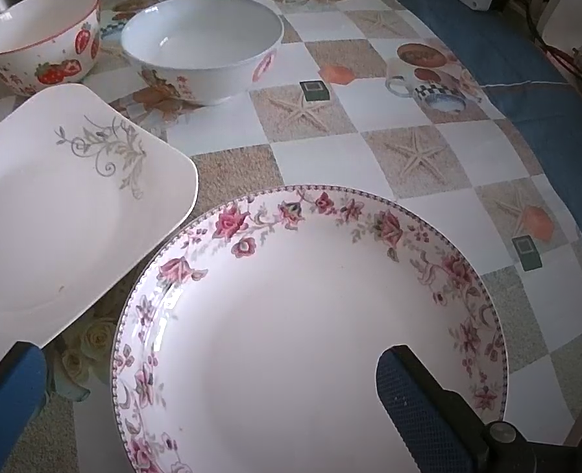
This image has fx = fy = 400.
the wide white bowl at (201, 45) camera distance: 276 mm
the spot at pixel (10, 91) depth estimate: 279 mm
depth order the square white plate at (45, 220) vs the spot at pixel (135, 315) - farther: The square white plate at (45, 220)
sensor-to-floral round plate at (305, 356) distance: 185 mm
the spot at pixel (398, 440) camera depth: 166 mm
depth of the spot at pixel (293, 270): 207 mm
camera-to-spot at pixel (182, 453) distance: 147 mm
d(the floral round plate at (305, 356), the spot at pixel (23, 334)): 138 mm
